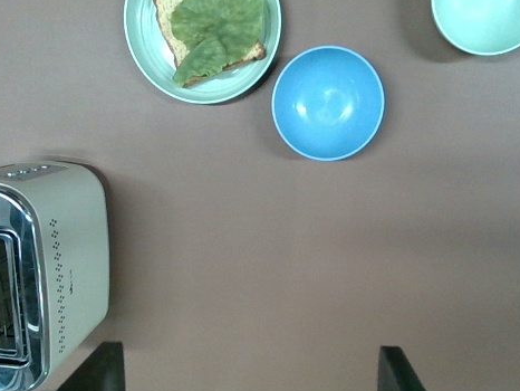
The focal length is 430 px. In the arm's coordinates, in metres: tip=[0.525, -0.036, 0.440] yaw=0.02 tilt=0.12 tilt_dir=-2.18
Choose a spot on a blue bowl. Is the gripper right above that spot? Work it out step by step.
Blue bowl: at (328, 95)
Spot straight below the gripper: (295, 190)
Gap right in the picture: about 0.046 m
Gap up in the picture: about 0.126 m
Picture right, in the arm's axes = (cos(yaw), sin(yaw)) = (cos(0.02), sin(0.02)) = (1.000, 0.020)
Picture up, in the arm's axes = (-sin(yaw), cos(yaw)) = (-0.020, 1.000)
Move = gap right * picture right + gap up * picture up = 0.046 * (1.000, 0.020) + 0.126 * (-0.020, 1.000) = (0.043, 0.127) m
Target = tip + move = (0.525, -0.036) + (0.043, 0.127) = (0.568, 0.091) m
Length of the move = sqrt(0.043^2 + 0.127^2) = 0.134 m
Lined up (within 0.02 m)? 0.134 >= 0.02, so no
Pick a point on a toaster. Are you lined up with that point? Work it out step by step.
Toaster: at (26, 223)
Spot straight below the gripper: (295, 190)
Gap right in the picture: about -0.274 m
Gap up in the picture: about -0.005 m
Picture right, in the arm's axes = (cos(yaw), sin(yaw)) = (cos(0.02), sin(0.02)) = (1.000, 0.020)
Picture up, in the arm's axes = (-sin(yaw), cos(yaw)) = (-0.020, 1.000)
Move = gap right * picture right + gap up * picture up = -0.274 * (1.000, 0.020) + (-0.005) * (-0.020, 1.000) = (-0.274, -0.010) m
Target = tip + move = (0.525, -0.036) + (-0.274, -0.010) = (0.251, -0.046) m
Length of the move = sqrt((-0.274)^2 + (-0.010)^2) = 0.274 m
Lined up (within 0.02 m)? 0.274 >= 0.02, so no
